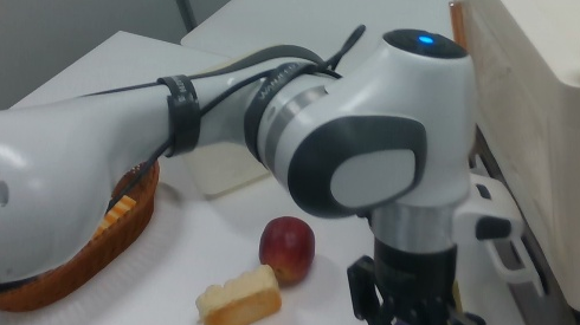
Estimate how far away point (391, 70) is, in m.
0.546
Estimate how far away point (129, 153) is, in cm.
55.3
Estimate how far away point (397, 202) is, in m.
0.592
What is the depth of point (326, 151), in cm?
51.7
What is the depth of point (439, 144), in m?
0.562
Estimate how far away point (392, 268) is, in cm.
62.9
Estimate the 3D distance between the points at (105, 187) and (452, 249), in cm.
31.1
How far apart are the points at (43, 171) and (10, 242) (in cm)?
4.5
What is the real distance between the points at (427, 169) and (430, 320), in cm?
17.2
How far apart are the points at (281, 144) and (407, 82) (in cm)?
10.7
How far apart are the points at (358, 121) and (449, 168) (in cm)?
10.3
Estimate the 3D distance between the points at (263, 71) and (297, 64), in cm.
3.0
